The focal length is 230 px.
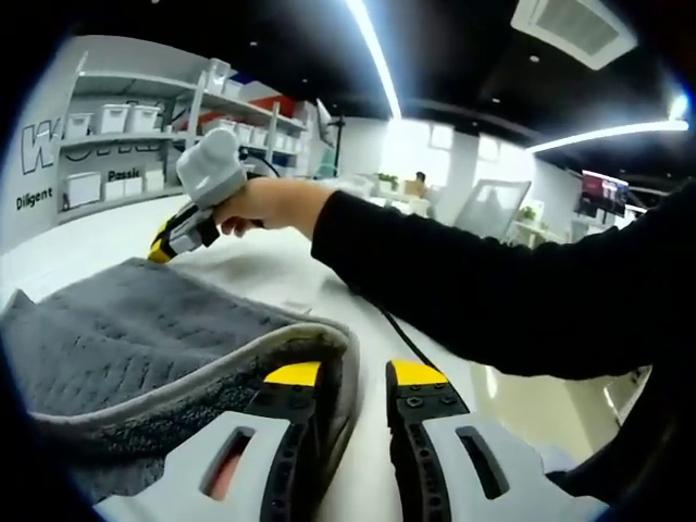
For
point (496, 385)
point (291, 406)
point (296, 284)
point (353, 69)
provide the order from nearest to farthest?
point (291, 406) < point (496, 385) < point (296, 284) < point (353, 69)

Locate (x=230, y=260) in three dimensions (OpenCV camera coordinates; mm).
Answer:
(-206, 0, 354)

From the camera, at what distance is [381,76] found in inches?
110.08

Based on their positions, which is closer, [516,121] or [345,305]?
[345,305]

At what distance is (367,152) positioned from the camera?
5259 millimetres

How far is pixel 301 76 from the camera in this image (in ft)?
10.13

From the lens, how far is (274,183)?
273 millimetres

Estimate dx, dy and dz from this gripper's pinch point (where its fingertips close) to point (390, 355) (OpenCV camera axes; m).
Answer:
(0.040, 0.038, 0.078)

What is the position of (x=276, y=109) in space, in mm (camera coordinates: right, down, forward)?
(-1182, -2406, 2947)

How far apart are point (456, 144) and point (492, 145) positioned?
0.87 m

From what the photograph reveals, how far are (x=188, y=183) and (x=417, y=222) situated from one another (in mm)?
290

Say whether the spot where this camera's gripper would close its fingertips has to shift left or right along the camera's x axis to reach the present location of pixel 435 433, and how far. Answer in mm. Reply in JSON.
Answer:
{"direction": "right", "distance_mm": 29}

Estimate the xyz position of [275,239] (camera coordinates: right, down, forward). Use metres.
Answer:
(-0.166, -0.046, 0.487)

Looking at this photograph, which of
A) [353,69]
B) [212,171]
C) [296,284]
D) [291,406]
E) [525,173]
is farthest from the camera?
[525,173]

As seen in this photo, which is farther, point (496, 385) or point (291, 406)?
point (496, 385)

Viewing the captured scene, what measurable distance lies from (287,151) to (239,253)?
4.11 m

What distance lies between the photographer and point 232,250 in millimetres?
396

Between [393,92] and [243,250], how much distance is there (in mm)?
4469

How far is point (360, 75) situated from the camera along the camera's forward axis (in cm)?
299.0

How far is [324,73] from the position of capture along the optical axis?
2.98m

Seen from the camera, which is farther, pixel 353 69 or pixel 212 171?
pixel 353 69

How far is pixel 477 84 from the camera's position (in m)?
2.31

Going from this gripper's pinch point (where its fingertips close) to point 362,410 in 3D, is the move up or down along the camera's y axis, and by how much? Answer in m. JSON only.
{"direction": "down", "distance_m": 0.057}

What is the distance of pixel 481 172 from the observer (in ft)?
14.04

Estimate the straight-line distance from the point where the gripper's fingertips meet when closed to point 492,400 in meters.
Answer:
0.14

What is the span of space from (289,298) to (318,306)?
3.8 centimetres

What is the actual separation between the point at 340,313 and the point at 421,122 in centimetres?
564.9
